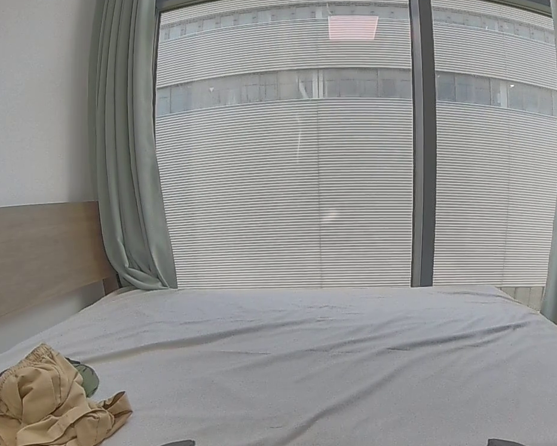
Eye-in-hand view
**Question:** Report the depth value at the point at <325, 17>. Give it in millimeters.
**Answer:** The camera is separated from the point at <325, 17> by 1541 mm.

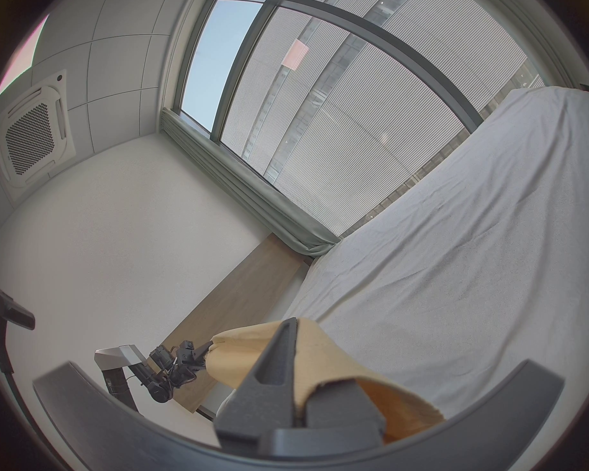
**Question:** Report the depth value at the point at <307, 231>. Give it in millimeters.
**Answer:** The camera is separated from the point at <307, 231> by 1394 mm.

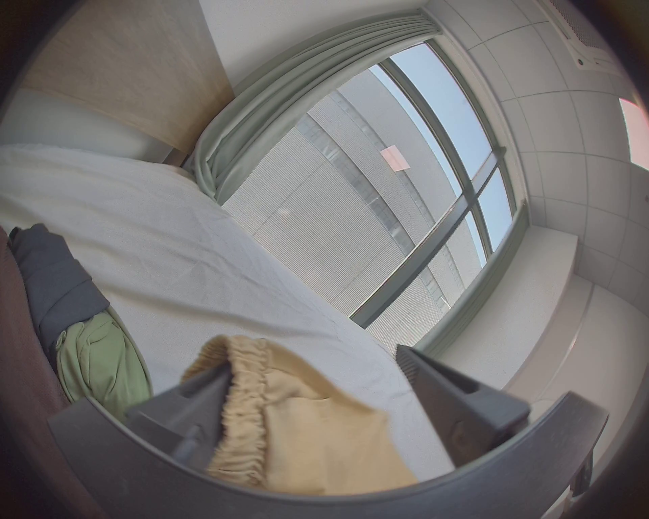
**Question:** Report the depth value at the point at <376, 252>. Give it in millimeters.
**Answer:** The camera is separated from the point at <376, 252> by 1313 mm.

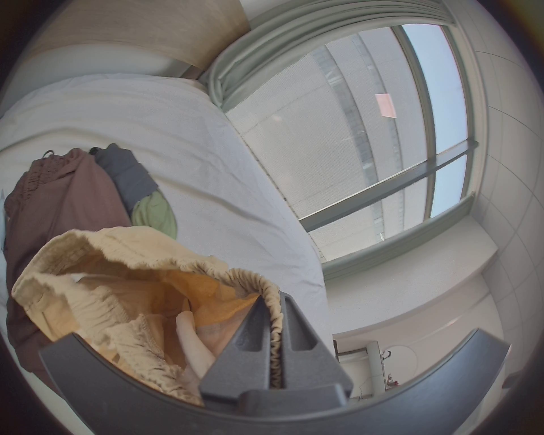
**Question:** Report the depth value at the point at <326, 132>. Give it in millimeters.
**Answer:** The camera is separated from the point at <326, 132> by 1051 mm.

